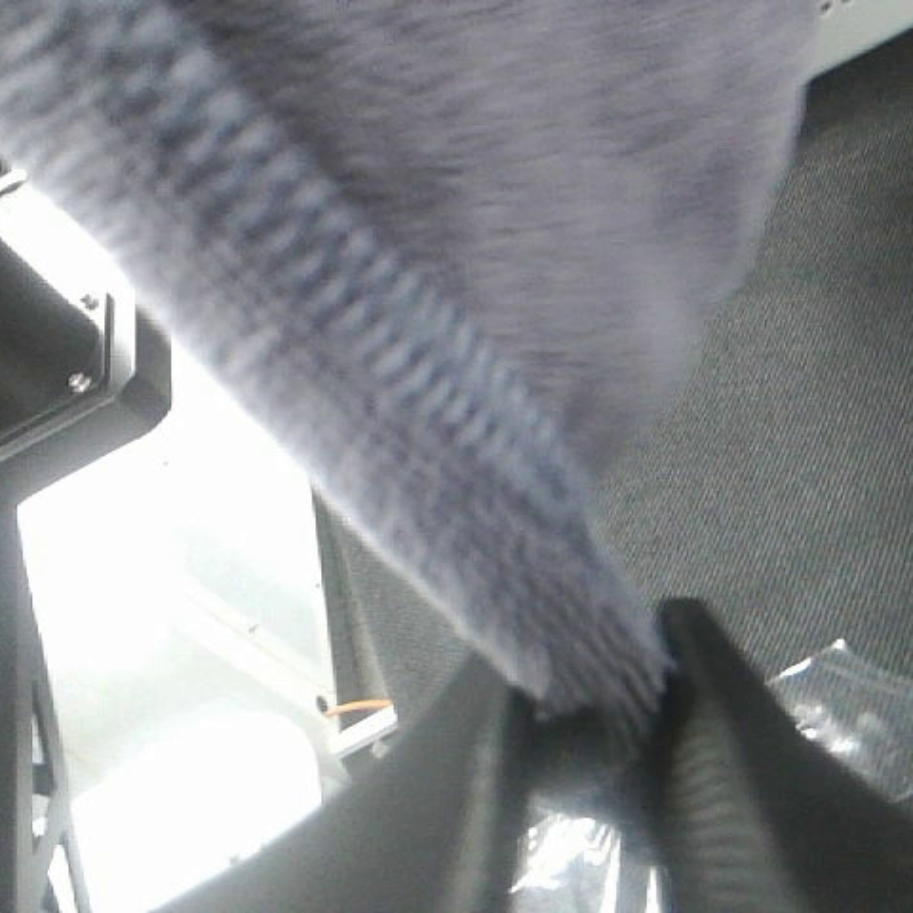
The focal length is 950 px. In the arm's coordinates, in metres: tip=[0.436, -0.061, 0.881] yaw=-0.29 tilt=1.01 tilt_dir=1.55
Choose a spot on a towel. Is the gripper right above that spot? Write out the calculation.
Towel: at (369, 229)
Where the gripper would land: (597, 670)
Offset right in the image ≈ -0.003 m
Offset up in the image ≈ 0.028 m
Image right, in the arm's axes = (cos(yaw), sin(yaw)) = (cos(-0.29), sin(-0.29)) = (0.958, -0.286)
Image up, in the arm's axes = (-sin(yaw), cos(yaw)) = (0.286, 0.958)
Move = offset right × image right + offset up × image up = -0.003 × (0.958, -0.286) + 0.028 × (0.286, 0.958) = (0.005, 0.028) m
Target = tip + move = (0.436, -0.061) + (0.005, 0.028) = (0.441, -0.033) m
Length of the move = √(0.005² + 0.028²) = 0.028 m
Lined up (within 0.02 m)? 0.028 ≥ 0.02, so no
